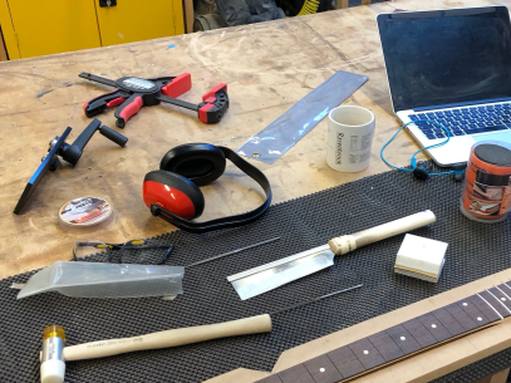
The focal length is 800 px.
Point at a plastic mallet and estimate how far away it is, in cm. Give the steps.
Pixel: (132, 344)
Endpoints: (42, 359), (270, 322)
Size in the image = sqrt((270 - 42)^2 + (359 - 322)^2) = 231 px
Physical size: about 31.1 cm
Distance from the camera = focal length * physical size / size in the image = 800 * 31.1 / 231 = 107.7 cm
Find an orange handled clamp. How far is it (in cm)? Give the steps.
Pixel: (153, 96)
Endpoints: (87, 102), (227, 99)
Size in the image = sqrt((227 - 87)^2 + (102 - 99)^2) = 140 px
Physical size: about 27.1 cm
Distance from the camera = focal length * physical size / size in the image = 800 * 27.1 / 140 = 154.9 cm
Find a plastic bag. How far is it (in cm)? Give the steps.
Pixel: (106, 280)
Endpoints: (26, 283), (182, 280)
Size in the image = sqrt((182 - 26)^2 + (283 - 280)^2) = 156 px
Physical size: about 22.6 cm
Distance from the camera = focal length * physical size / size in the image = 800 * 22.6 / 156 = 115.9 cm
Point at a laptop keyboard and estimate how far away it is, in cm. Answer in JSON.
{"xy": [480, 119], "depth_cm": 148.7}
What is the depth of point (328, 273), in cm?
120.3
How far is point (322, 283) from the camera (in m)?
1.19
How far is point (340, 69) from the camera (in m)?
1.71
